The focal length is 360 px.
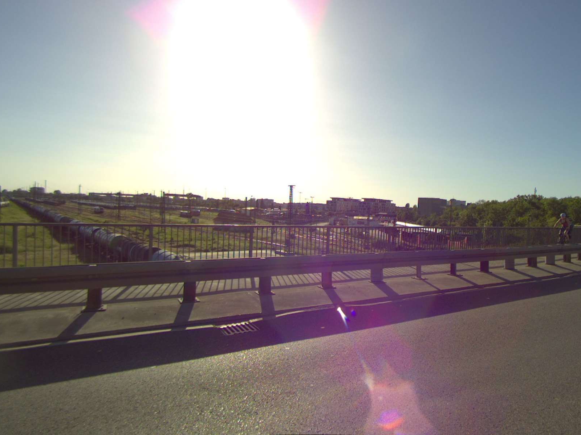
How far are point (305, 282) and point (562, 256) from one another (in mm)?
10747

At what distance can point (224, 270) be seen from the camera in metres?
5.82

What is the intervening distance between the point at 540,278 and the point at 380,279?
4764 mm

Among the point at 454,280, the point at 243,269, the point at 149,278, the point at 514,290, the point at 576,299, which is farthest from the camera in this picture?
the point at 454,280

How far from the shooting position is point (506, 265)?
10.2 meters

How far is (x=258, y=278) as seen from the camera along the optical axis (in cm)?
722

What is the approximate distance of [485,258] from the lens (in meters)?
9.61

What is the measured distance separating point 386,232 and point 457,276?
10.4ft

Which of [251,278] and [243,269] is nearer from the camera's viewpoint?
[243,269]

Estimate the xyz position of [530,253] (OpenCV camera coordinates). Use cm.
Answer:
(762, 111, 1087)

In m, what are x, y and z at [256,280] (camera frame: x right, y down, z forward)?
(-0.68, 1.22, 7.23)

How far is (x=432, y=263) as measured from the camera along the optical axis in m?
10.0

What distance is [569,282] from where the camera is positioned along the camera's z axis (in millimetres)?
8429

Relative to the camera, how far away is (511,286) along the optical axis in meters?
7.89

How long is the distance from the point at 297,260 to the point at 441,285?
3326 millimetres

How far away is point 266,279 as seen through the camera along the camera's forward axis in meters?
6.45

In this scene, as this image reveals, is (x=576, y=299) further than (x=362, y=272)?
No

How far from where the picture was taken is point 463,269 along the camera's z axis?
931cm

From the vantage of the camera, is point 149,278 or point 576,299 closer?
point 149,278

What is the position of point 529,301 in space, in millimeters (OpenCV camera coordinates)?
(4457, 1508, 6379)

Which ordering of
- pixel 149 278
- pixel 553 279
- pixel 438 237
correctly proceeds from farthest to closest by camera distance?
pixel 438 237 > pixel 553 279 > pixel 149 278

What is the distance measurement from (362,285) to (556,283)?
5.14m

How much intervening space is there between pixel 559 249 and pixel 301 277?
9.58m
